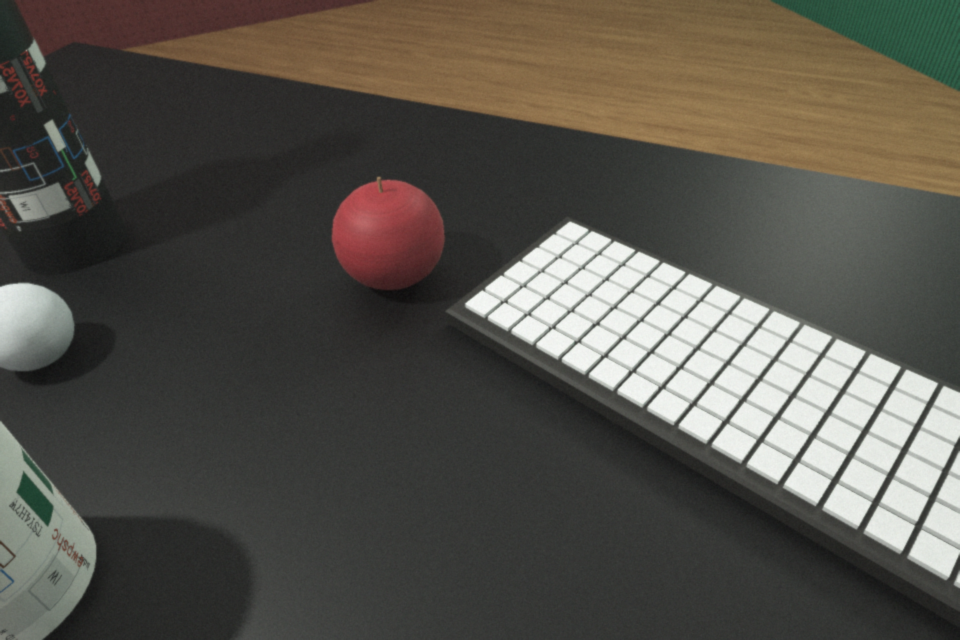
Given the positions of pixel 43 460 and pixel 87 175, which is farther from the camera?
pixel 87 175

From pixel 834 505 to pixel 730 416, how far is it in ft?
0.216

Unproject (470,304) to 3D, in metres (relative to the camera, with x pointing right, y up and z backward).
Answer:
(-0.006, 0.010, -0.446)

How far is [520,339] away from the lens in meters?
0.425

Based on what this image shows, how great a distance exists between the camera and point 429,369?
0.430m

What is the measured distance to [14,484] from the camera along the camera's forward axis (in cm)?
28.7

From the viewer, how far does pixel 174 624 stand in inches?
12.72

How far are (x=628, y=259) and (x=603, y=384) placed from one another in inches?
4.53

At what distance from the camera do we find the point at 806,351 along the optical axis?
1.317ft

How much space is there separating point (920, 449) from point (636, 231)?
237 mm

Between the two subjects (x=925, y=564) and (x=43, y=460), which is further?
(x=43, y=460)

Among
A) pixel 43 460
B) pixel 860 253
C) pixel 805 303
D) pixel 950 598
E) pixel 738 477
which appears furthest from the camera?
pixel 860 253

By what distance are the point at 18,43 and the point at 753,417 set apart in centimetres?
48.6

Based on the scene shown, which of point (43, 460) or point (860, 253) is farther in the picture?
point (860, 253)

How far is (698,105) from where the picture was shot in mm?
2469

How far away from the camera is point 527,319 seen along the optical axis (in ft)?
1.420

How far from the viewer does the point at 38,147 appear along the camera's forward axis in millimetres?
462

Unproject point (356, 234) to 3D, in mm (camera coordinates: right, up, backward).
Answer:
(-77, 53, -441)

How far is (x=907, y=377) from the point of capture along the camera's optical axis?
384 millimetres

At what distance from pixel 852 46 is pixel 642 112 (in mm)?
996

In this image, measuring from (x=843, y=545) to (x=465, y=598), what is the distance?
17.5 centimetres

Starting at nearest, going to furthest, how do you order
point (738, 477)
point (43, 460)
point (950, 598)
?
point (950, 598) → point (738, 477) → point (43, 460)

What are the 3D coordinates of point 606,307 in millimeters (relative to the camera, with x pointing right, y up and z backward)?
(78, 8, -437)
